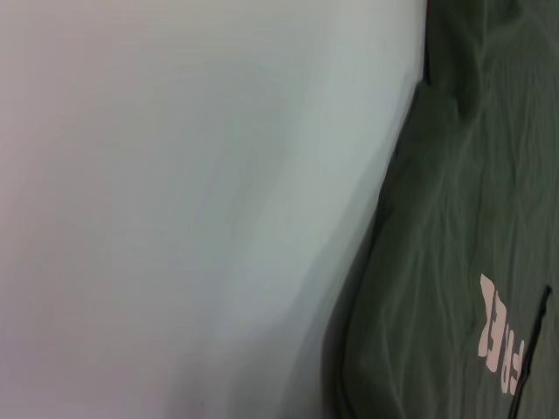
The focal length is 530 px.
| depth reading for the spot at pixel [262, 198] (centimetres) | 17.3 |
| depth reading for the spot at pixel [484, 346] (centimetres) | 35.5 |
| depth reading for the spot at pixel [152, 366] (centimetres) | 13.7 |
